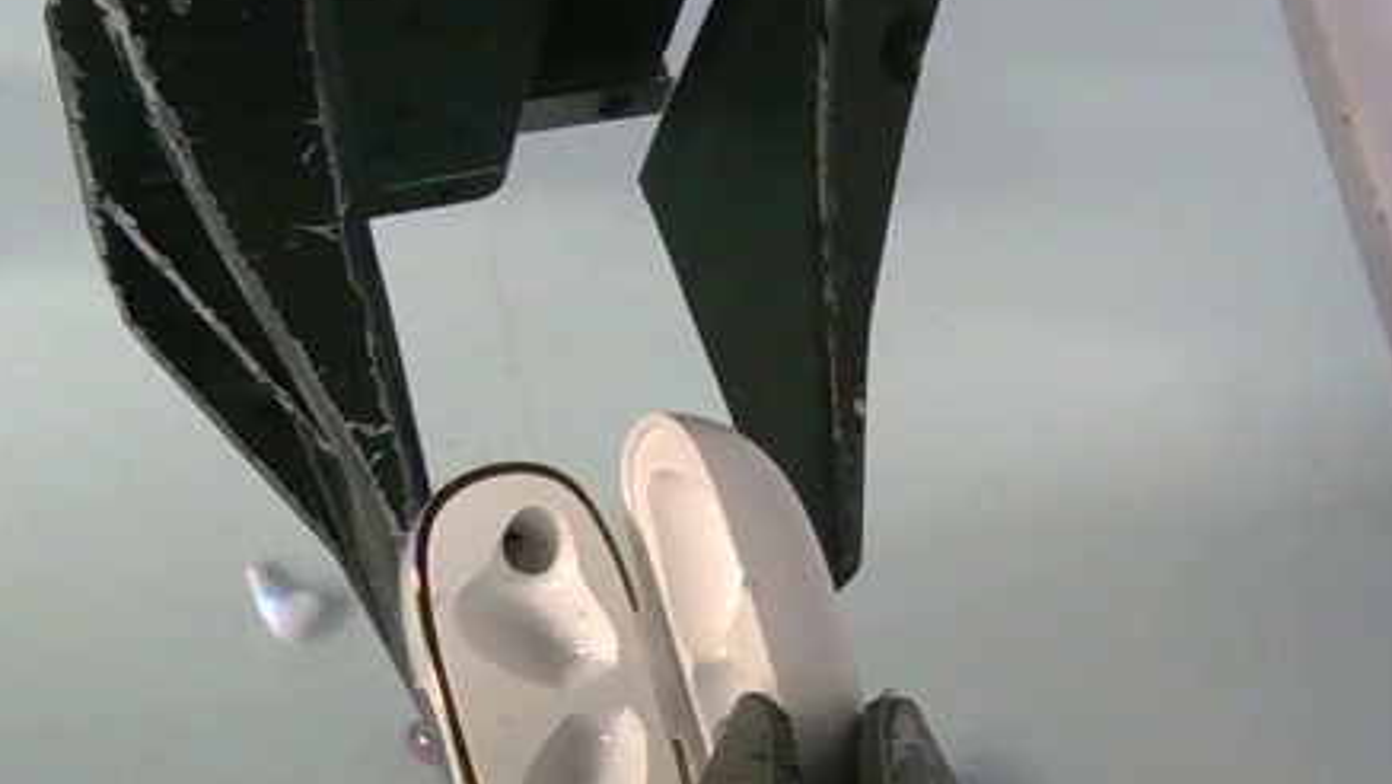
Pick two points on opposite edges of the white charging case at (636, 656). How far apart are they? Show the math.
Real size ≈ 4.3 cm
Edges: (435, 720), (833, 595)
Apparent size = √((833 - 435)² + (720 - 595)²) = 417 px
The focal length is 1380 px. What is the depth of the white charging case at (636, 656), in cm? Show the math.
Depth = focal length · real size / apparent size = 1380 · 4.3 / 417 = 14.2 cm
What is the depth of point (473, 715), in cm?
14.2
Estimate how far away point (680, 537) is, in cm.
14.8
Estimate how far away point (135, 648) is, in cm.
45.8
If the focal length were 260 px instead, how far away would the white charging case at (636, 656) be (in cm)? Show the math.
Depth = focal length · real size / apparent size = 260 · 4.3 / 417 = 2.7 cm
